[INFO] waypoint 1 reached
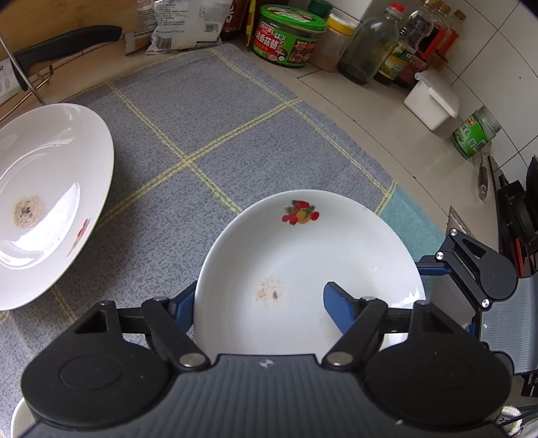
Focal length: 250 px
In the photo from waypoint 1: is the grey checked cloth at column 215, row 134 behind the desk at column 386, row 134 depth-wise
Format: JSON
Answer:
{"answer": false}
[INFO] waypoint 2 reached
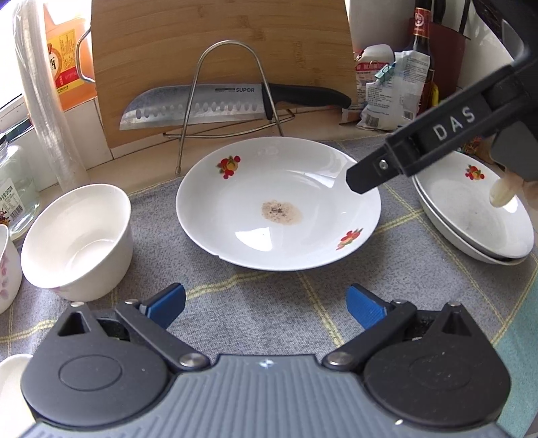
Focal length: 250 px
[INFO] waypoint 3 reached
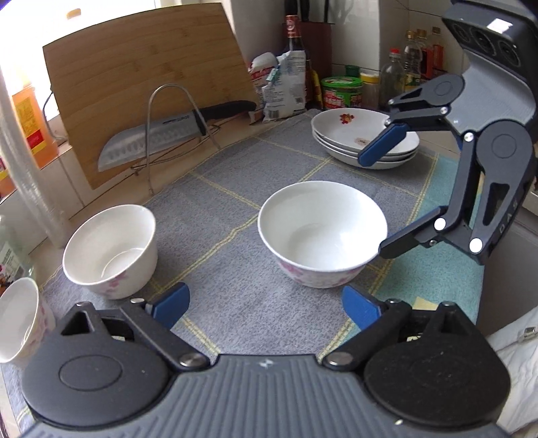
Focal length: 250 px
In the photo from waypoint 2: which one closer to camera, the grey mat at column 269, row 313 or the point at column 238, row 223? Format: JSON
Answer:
{"answer": "grey mat at column 269, row 313"}
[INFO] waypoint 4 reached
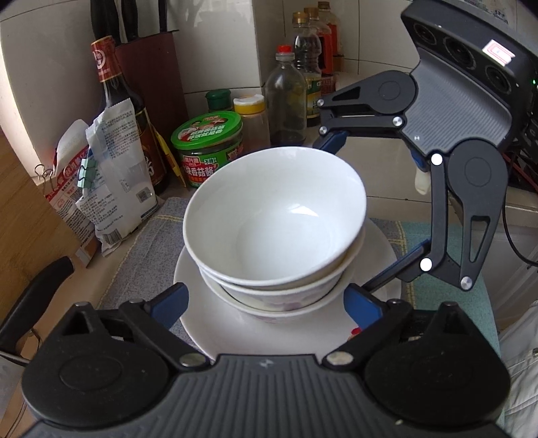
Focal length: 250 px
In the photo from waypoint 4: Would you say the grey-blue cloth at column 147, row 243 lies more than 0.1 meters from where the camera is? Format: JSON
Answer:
{"answer": true}
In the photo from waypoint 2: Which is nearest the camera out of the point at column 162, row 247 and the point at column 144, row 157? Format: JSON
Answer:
{"answer": "point at column 162, row 247"}
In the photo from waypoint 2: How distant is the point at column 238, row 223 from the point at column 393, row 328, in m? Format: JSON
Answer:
{"answer_m": 0.168}
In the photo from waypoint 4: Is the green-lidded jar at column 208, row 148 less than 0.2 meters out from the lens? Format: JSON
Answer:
{"answer": false}
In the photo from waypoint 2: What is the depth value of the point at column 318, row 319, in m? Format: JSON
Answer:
{"answer_m": 0.164}
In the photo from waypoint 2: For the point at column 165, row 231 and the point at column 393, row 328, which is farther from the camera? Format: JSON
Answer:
{"answer": "point at column 165, row 231"}
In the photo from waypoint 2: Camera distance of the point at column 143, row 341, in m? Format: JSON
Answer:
{"answer_m": 0.069}
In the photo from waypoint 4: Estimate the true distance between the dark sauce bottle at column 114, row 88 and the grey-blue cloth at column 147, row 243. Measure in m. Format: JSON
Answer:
{"answer_m": 0.204}
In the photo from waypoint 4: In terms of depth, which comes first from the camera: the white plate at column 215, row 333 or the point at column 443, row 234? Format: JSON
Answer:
{"answer": "point at column 443, row 234"}
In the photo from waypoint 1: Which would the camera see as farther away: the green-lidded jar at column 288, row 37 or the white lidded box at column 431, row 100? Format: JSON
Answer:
{"answer": "white lidded box"}
